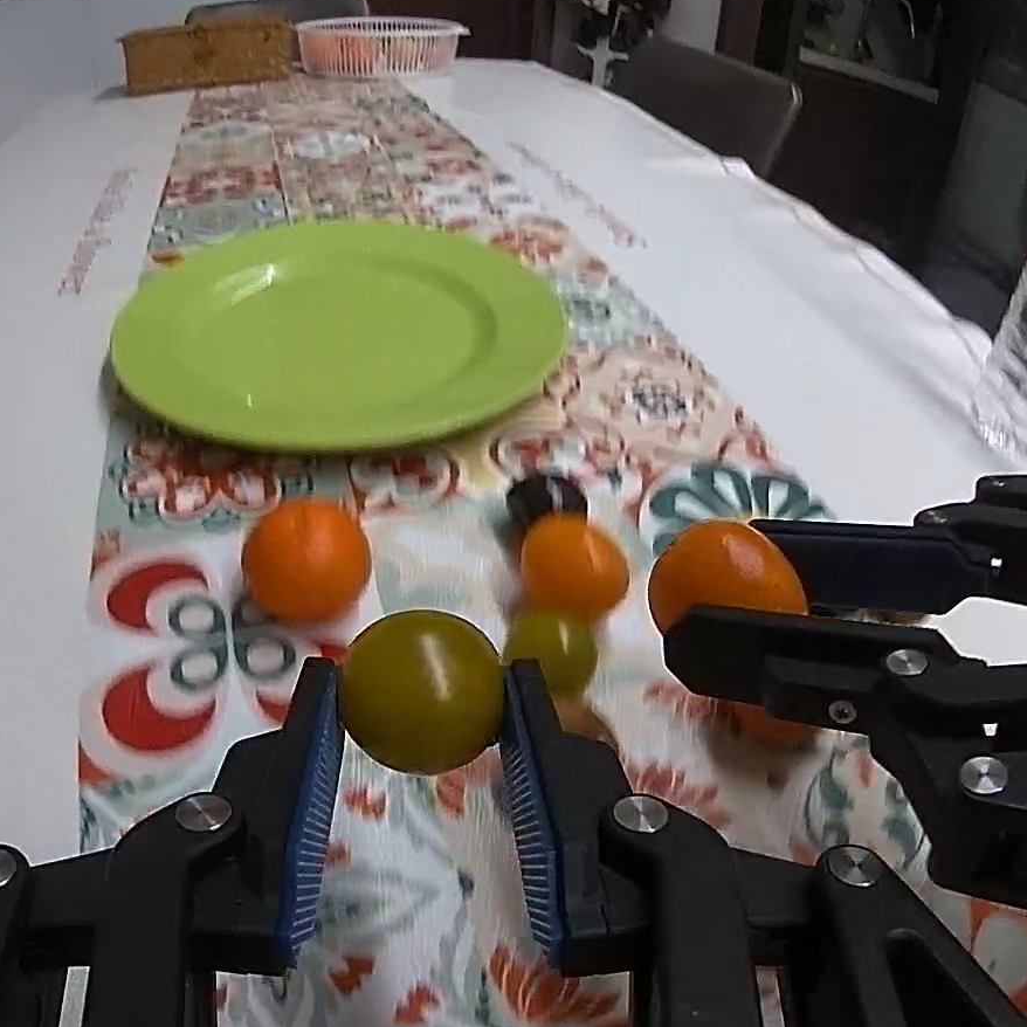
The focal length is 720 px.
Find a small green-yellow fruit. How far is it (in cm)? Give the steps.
Position in the image: (421, 691)
Endpoints: (421, 610), (421, 774)
Size in pixels = 774 - 610 = 164 px
Physical size: about 2.8 cm
Depth = focal length * physical size / size in pixels = 720 * 2.8 / 164 = 12.3 cm
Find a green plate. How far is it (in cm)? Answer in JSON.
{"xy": [337, 335], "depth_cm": 34.0}
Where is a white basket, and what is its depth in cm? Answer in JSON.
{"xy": [380, 45], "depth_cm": 88.3}
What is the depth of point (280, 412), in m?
0.283
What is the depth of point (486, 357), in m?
0.319
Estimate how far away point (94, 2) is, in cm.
140.5
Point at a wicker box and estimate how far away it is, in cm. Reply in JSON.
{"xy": [205, 54], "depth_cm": 85.7}
